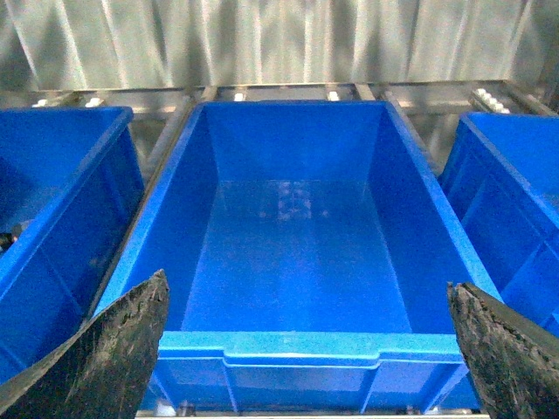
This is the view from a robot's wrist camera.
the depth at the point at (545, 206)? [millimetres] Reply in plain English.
In camera coordinates, the point at (545, 206) has a depth of 397 millimetres.
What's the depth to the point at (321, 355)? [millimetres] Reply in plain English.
The camera depth at the point at (321, 355) is 270 millimetres.
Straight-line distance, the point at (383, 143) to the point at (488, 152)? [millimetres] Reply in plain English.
The real-world distance between the point at (383, 143) and the point at (488, 152) is approximately 200 millimetres.
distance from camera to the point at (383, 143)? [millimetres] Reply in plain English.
The distance between the lens and the point at (383, 143) is 665 millimetres.
